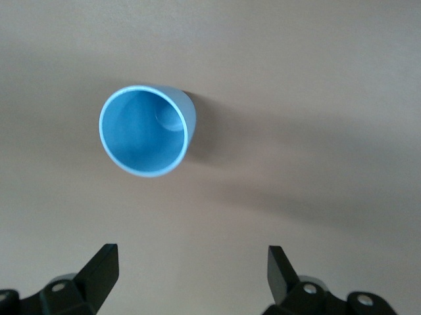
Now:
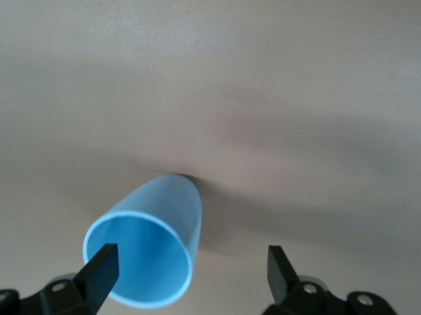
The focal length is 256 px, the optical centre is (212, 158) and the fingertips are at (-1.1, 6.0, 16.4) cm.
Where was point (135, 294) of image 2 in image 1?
[134, 164]
